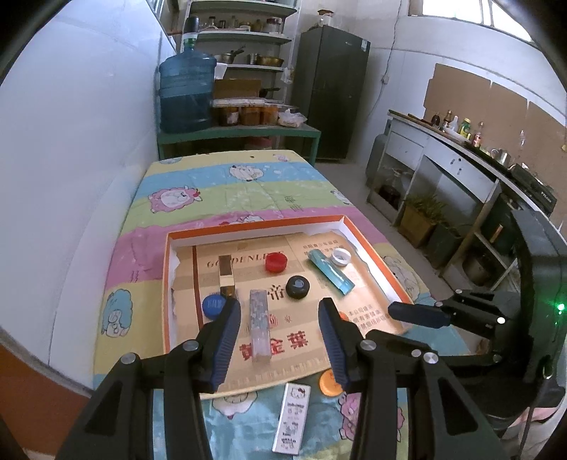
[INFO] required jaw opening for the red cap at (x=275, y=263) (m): 0.031
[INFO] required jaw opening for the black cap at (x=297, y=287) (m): 0.029
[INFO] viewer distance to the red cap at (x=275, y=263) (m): 0.296
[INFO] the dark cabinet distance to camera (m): 1.623
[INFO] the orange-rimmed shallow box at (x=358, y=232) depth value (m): 0.347
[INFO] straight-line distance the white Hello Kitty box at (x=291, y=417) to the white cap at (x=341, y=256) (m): 0.244
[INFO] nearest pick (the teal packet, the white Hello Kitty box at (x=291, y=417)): white Hello Kitty box
